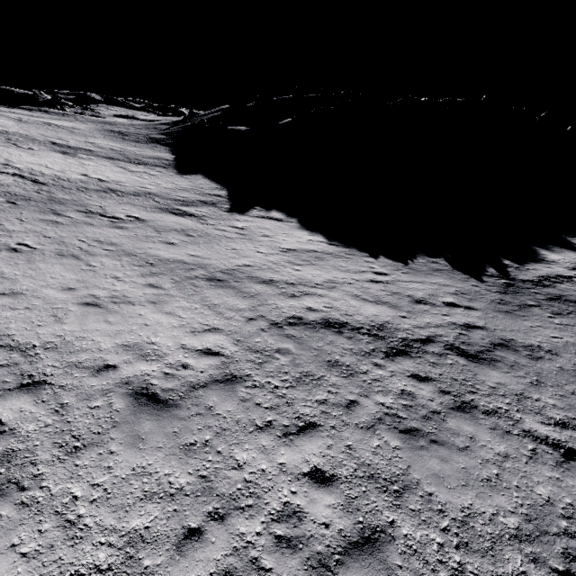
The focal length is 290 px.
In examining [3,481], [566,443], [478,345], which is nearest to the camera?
[3,481]

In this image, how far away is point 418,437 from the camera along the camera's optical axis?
6344 mm

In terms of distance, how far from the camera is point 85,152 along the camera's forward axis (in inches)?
1227

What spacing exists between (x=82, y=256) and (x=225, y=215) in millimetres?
9994

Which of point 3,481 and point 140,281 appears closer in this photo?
point 3,481

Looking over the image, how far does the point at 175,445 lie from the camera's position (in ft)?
17.9

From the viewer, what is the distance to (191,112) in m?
71.8

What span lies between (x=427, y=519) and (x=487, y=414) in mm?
3376

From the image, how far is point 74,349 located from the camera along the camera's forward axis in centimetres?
705

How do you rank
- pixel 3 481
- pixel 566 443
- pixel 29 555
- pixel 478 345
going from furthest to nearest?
pixel 478 345
pixel 566 443
pixel 3 481
pixel 29 555

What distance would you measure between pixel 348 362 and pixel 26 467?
7028 mm

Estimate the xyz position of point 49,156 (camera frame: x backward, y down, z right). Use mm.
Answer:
(-25844, -11832, -21442)

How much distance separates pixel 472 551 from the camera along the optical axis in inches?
184

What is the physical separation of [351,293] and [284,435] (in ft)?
23.2

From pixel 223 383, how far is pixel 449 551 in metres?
5.13

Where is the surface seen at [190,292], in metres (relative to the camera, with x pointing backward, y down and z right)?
(-10.39, 0.18, -3.52)

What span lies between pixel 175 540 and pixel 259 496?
54.0 inches

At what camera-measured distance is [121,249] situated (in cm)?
1245

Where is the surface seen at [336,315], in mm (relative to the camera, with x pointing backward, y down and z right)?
(-10312, 983, 1724)

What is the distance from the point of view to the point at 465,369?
848 centimetres

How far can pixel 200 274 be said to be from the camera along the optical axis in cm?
1162

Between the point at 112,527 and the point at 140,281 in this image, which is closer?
the point at 112,527
